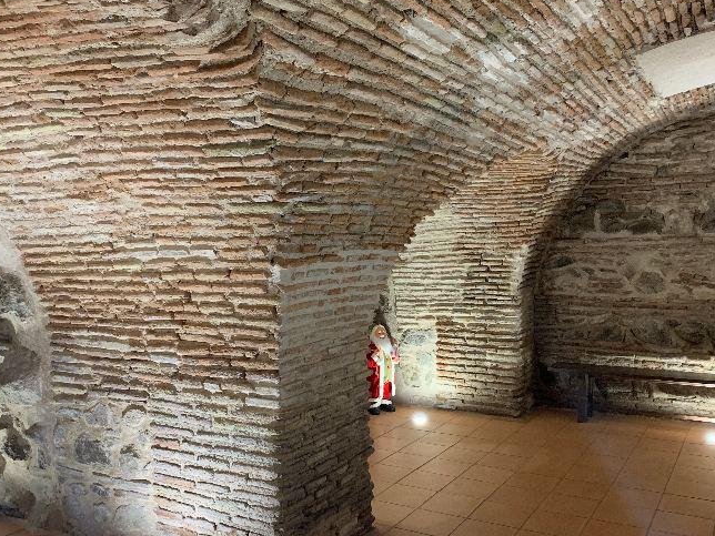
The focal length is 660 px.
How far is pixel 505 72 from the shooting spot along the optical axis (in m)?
3.78

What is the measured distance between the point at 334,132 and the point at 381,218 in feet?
3.98

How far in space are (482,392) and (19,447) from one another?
4.97m

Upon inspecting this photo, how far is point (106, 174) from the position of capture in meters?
3.60

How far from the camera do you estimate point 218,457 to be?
13.7ft

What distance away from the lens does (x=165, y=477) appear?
14.4ft

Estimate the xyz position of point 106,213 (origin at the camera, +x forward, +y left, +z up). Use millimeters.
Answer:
(3939, 1489, 320)

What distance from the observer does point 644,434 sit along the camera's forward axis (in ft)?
23.1

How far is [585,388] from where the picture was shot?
758 centimetres

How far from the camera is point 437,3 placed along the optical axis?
2.84 metres

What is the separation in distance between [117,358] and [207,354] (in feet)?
2.66

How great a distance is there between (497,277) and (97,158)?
16.5 ft

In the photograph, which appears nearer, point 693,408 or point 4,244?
point 4,244

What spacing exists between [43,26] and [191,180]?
1049mm

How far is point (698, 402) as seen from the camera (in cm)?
743

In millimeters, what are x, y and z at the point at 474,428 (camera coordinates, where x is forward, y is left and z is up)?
(7287, -1318, -1810)

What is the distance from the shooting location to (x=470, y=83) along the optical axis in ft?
12.1

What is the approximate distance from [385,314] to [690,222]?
12.3ft

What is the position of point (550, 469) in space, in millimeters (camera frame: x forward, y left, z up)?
(6015, -1796, -1884)

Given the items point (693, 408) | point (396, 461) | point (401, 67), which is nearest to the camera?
point (401, 67)

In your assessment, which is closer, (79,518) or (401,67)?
(401,67)

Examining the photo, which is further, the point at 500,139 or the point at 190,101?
the point at 500,139

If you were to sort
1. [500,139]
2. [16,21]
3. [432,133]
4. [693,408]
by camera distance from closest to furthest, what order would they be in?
[16,21] → [432,133] → [500,139] → [693,408]
